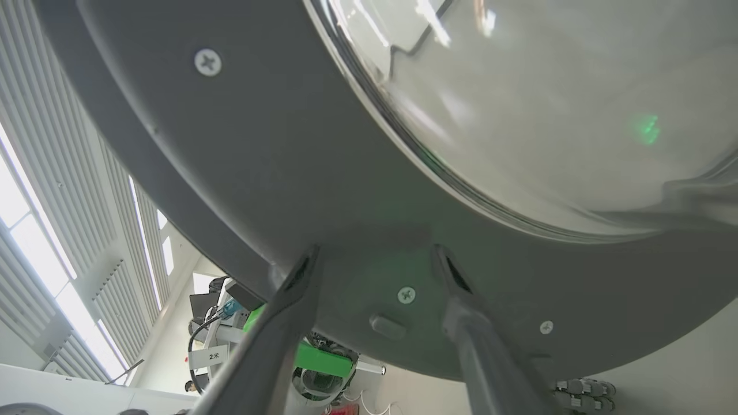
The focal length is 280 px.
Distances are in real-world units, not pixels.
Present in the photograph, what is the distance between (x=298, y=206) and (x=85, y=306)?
9.067 ft

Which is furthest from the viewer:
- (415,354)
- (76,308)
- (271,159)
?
(76,308)

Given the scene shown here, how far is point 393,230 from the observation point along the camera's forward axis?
0.116 m

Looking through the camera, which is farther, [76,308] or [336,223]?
[76,308]

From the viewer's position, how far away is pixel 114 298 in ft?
6.993

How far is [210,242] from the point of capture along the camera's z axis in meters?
0.104

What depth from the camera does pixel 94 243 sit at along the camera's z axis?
1922 millimetres

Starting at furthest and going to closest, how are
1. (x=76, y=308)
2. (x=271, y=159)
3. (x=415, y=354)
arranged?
1. (x=76, y=308)
2. (x=415, y=354)
3. (x=271, y=159)

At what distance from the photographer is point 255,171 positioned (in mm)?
101

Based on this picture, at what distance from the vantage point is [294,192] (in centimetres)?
10.5

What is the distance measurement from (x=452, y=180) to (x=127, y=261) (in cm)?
292.2

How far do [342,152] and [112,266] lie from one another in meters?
2.820

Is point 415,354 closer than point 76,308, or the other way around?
point 415,354

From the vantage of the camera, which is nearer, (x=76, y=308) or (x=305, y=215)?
(x=305, y=215)

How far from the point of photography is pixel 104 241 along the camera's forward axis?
1.993m

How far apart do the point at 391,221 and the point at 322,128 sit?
44mm

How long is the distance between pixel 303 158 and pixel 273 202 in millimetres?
20

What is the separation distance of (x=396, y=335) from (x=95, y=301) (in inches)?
110.17

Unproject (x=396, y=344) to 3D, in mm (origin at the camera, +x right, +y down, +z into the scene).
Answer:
(12, 53, 133)

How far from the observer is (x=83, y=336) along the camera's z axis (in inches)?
75.31

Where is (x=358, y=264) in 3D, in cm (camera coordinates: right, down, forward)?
(-0.5, 1.3, 11.8)

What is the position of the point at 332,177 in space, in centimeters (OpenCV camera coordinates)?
(-1.5, -2.1, 10.6)

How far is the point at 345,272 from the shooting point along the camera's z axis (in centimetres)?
12.0
